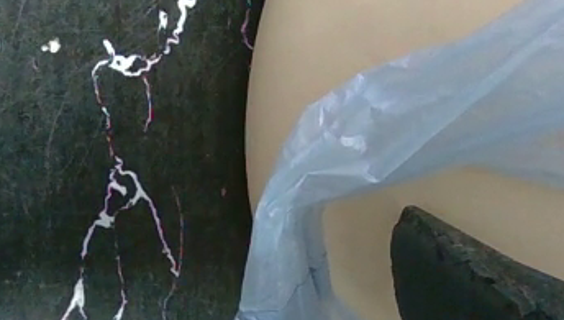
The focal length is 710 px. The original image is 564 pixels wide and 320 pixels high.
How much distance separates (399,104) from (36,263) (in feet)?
0.288

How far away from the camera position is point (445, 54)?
14.3cm

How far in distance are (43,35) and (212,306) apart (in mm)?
97

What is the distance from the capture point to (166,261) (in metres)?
0.190

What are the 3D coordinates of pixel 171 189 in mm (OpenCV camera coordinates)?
(-30, 8, 186)

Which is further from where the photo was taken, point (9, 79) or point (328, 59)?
point (328, 59)

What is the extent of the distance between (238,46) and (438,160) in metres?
0.075

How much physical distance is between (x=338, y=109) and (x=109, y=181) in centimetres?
5.8

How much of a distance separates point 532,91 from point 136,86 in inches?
3.50

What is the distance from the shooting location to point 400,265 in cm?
14.5

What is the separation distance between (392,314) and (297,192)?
0.032 m

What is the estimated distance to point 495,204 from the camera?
137 millimetres

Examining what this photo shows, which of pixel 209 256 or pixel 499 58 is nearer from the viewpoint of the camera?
pixel 499 58

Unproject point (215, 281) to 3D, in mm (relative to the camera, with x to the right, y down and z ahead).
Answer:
(-20, 35, 207)

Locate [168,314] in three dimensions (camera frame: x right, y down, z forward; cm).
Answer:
(-3.2, 4.2, 19.5)

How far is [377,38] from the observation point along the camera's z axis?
0.509 ft

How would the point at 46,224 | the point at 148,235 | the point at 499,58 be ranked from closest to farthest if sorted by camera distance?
the point at 499,58
the point at 46,224
the point at 148,235

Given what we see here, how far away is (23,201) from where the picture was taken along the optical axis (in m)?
0.152

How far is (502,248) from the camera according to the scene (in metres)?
0.137

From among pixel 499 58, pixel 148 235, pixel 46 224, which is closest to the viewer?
pixel 499 58

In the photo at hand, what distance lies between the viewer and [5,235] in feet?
0.493

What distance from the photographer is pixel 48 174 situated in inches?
6.13
